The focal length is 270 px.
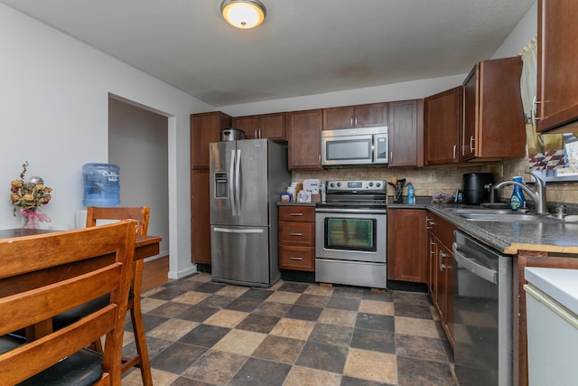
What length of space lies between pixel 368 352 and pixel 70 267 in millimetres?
1797

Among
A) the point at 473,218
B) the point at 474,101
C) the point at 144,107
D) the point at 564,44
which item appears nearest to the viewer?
the point at 564,44

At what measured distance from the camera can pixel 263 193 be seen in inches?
122

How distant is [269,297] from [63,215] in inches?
79.0

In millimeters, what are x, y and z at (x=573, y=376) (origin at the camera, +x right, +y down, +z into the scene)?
(640, 413, 601)

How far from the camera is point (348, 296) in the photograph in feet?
9.13

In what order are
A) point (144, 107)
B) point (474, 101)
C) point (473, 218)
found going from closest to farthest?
1. point (473, 218)
2. point (474, 101)
3. point (144, 107)

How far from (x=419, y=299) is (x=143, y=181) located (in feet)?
13.5

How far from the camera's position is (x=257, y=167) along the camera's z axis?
3.10m

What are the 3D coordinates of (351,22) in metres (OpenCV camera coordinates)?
(0.50, -1.36, 2.13)

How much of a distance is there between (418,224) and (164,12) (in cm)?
295

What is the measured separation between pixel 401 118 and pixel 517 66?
1161mm

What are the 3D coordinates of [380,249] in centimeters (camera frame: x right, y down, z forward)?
(100, 61, 290)

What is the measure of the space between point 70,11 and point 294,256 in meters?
2.99

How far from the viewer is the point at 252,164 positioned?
3115mm

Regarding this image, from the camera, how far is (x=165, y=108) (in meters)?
3.30

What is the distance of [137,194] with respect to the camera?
4062 mm

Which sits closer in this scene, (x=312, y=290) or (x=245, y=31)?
(x=245, y=31)

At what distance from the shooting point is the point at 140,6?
76.6 inches

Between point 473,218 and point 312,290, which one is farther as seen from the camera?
point 312,290

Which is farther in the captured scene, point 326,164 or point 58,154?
point 326,164

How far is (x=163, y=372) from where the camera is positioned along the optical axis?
63.9 inches

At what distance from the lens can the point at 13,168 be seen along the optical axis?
6.32 ft
